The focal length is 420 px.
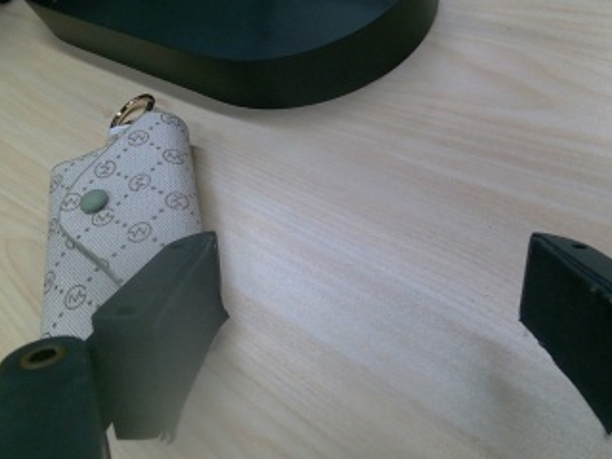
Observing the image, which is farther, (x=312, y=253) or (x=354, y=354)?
(x=312, y=253)

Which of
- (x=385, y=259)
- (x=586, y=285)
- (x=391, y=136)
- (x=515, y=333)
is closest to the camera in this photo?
(x=586, y=285)

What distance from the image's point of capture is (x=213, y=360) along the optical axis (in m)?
0.15

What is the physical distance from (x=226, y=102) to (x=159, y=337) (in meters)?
0.17

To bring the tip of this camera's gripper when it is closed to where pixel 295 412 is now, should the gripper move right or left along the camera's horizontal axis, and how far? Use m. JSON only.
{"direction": "left", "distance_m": 0.020}

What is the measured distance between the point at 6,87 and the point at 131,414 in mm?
286

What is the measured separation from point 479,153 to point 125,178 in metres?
0.14

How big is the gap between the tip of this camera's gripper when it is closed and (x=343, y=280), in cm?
4.2

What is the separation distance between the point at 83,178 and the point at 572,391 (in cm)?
18.7

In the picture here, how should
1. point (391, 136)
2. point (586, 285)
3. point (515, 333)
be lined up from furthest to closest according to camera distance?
1. point (391, 136)
2. point (515, 333)
3. point (586, 285)

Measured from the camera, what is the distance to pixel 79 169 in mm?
183

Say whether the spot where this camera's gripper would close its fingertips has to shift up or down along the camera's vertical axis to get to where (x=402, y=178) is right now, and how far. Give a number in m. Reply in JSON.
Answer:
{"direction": "up", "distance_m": 0.027}

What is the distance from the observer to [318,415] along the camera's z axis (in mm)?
132

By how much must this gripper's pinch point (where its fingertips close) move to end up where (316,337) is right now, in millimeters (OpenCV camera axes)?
(-13, 31, 33)

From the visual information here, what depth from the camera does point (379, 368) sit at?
134 millimetres

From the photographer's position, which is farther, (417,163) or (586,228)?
(417,163)

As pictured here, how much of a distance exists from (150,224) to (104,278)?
0.02m

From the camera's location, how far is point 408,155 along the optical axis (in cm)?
17.2

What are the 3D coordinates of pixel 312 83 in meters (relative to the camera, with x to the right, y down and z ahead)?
(0.003, -0.067, 0.189)

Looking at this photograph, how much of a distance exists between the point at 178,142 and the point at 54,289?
74 millimetres

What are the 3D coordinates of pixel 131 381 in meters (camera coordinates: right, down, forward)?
(-0.028, 0.024, 0.068)

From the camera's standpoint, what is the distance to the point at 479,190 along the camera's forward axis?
0.512 ft

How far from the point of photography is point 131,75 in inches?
9.74

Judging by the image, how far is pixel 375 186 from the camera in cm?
16.9

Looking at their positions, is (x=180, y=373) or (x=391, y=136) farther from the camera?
(x=391, y=136)

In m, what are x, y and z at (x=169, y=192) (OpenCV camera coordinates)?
(-0.052, -0.014, 0.162)

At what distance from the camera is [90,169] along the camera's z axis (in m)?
0.17
